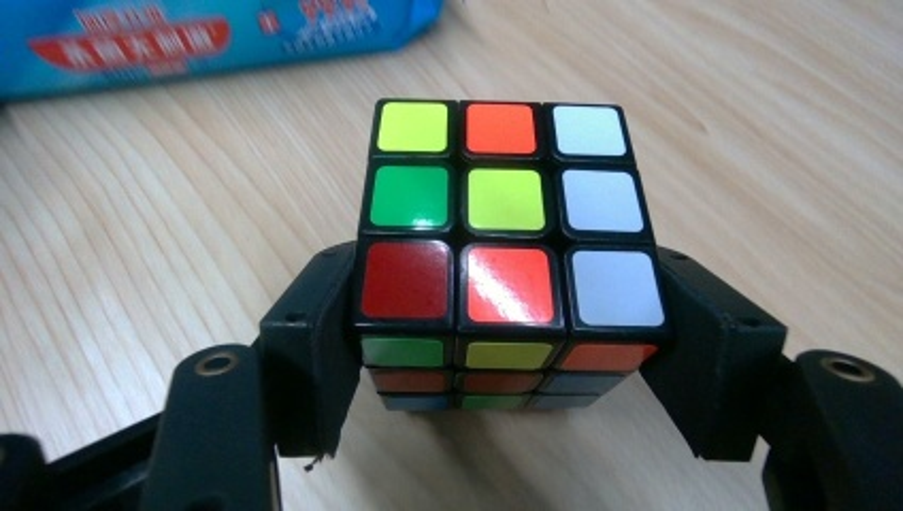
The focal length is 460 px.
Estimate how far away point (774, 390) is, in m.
0.06
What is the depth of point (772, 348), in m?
0.06
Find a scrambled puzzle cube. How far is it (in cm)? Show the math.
Pixel: (510, 256)
Edge pixels: (358, 255), (654, 255)
Span in the image = 654 - 358 = 296 px
True span ≈ 4.7 cm
Distance = focal length * true span / span in the image = 460 * 4.7 / 296 = 7.3 cm
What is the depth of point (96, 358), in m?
0.13
